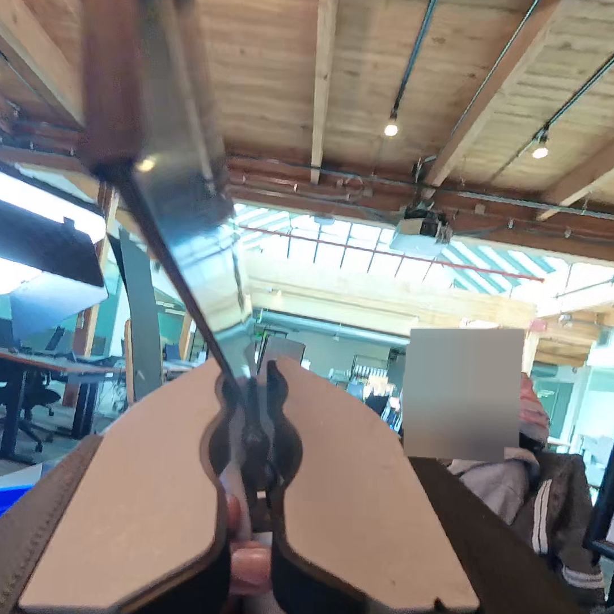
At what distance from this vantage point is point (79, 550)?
0.060 metres

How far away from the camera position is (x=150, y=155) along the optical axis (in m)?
0.054

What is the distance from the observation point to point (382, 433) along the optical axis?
9.5cm

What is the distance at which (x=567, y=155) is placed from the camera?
471.6 centimetres

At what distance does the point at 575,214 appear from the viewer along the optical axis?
505.4 cm

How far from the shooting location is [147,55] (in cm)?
5.4

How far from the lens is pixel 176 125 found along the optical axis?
0.060 metres

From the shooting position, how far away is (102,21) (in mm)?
52
